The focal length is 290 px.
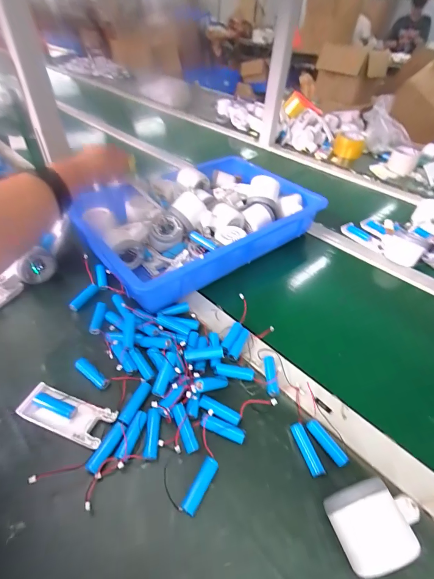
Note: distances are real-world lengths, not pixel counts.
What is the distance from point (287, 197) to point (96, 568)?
59.7 centimetres

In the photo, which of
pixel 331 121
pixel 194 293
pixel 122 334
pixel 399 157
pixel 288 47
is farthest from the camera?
pixel 331 121

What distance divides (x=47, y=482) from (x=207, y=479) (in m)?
0.16

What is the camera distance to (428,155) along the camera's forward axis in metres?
0.91

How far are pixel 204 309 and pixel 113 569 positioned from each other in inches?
11.93

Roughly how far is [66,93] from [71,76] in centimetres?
15.7

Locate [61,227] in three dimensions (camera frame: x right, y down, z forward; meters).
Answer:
(-0.263, -0.105, 0.494)

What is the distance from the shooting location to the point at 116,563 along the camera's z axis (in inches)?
10.27

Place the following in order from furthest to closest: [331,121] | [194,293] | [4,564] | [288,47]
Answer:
1. [331,121]
2. [288,47]
3. [194,293]
4. [4,564]

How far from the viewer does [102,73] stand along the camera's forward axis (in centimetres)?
155.7

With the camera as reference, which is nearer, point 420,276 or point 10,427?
point 10,427

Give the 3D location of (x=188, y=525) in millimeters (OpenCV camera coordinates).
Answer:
(-27, 225, 279)

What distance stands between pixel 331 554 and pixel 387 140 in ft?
3.63

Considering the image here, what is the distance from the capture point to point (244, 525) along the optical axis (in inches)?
10.92

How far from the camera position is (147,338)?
1.308 ft

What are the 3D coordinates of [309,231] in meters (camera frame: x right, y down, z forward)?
(0.196, -0.123, 0.619)

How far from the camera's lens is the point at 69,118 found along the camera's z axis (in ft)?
3.80

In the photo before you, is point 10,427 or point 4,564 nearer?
point 4,564

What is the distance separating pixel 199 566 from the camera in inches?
10.23

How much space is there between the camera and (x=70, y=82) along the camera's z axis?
5.940 ft

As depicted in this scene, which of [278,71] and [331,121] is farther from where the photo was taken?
[331,121]

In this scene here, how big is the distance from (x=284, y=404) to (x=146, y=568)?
0.20 metres

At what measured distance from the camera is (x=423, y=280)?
539 mm
